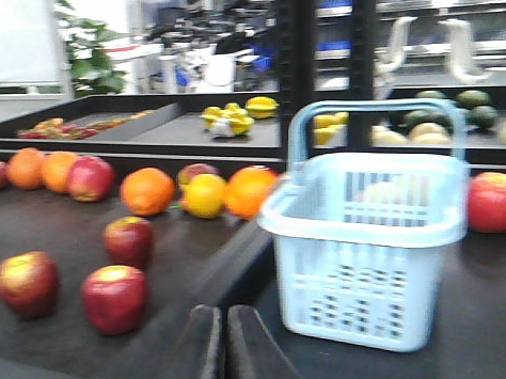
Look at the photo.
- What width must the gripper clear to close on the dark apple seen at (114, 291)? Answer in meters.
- About 0.074 meters
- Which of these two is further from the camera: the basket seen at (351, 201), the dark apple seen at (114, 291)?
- The basket
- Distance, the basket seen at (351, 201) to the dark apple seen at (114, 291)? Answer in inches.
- About 14.2 inches
